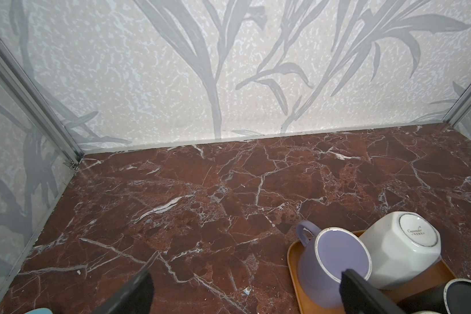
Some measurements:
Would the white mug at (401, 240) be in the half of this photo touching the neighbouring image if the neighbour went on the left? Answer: no
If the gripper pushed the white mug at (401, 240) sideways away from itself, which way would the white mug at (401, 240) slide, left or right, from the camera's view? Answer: right
